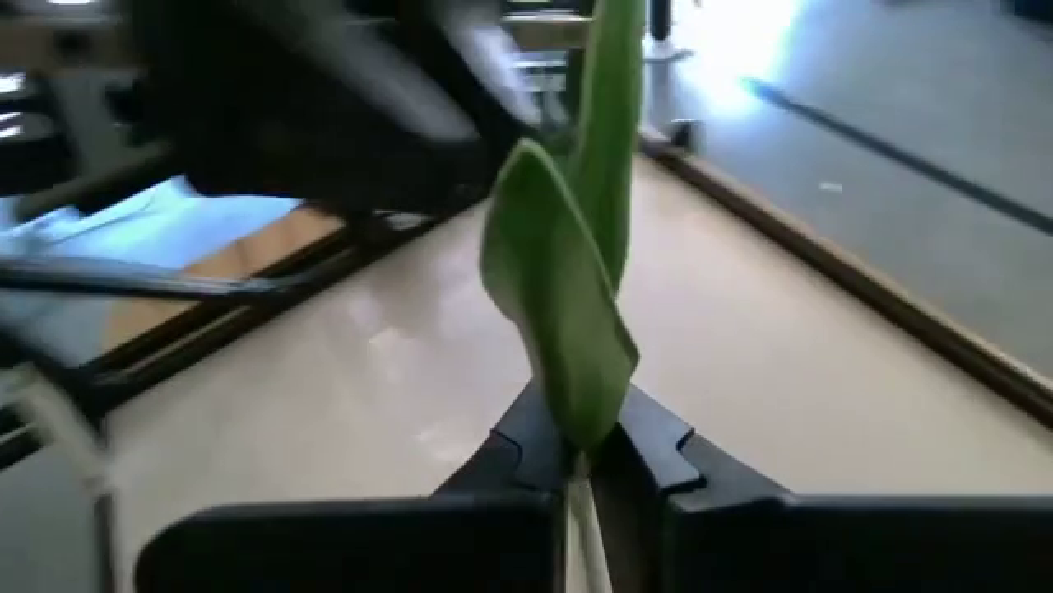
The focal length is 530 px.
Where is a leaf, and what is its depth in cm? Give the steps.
Pixel: (547, 282)
Endpoints: (511, 317), (604, 271)
Apparent size = sqrt((604 - 511)^2 + (317 - 271)^2) = 104 px
Actual size ≈ 1.5 cm
Depth = focal length * actual size / apparent size = 530 * 1.5 / 104 = 7.6 cm
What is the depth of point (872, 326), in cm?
51.9
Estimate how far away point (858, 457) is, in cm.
44.5
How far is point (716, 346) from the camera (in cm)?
53.2
